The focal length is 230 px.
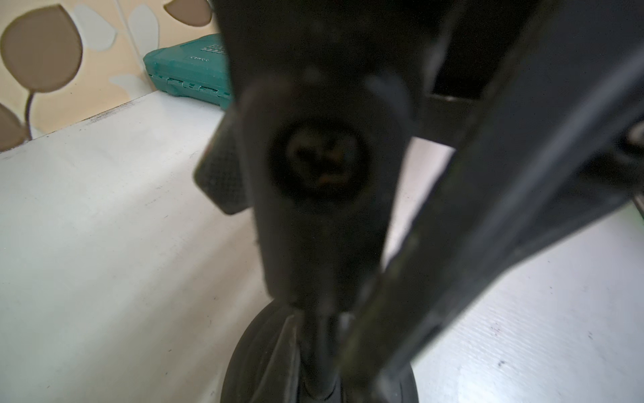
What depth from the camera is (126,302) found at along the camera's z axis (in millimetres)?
168

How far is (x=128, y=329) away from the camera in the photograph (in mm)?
156

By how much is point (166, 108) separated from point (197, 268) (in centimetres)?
31.3

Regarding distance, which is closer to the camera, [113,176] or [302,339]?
[302,339]

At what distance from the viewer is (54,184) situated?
0.821 feet

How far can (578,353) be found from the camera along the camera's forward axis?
151 mm

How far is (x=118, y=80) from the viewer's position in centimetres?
39.0

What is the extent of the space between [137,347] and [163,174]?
17.9 cm

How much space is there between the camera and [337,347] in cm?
7.0

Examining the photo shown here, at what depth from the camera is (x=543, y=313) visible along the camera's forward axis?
0.167 m

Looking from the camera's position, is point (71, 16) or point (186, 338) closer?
point (186, 338)

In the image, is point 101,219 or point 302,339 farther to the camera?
point 101,219

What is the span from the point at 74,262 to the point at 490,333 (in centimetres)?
33.2

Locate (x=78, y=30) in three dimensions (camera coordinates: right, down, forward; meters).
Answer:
(-0.360, -0.238, 0.333)

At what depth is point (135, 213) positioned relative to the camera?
0.738 feet

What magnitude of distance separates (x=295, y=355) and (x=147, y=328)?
5.79 inches

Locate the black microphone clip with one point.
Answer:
(320, 167)

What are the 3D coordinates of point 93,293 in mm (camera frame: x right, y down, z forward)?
(-175, 66, 172)
